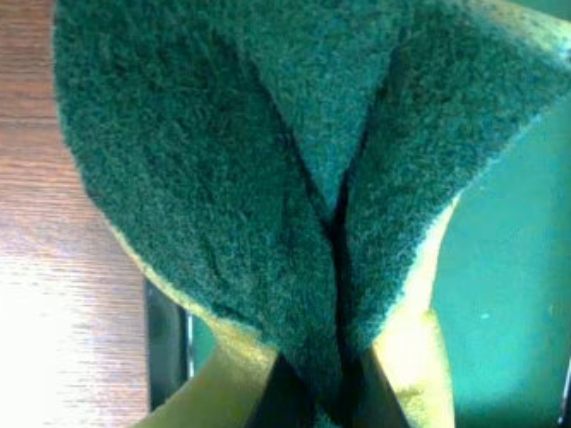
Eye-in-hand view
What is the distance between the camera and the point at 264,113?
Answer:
Around 8.3 centimetres
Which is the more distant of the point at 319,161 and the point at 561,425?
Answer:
The point at 561,425
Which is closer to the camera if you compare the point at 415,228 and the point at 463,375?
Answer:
The point at 415,228
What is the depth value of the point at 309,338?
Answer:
Around 8.2 centimetres
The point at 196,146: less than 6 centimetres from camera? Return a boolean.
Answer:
False
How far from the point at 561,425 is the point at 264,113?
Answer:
Around 24.1 centimetres
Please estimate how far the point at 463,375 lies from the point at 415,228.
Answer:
Around 19.5 centimetres
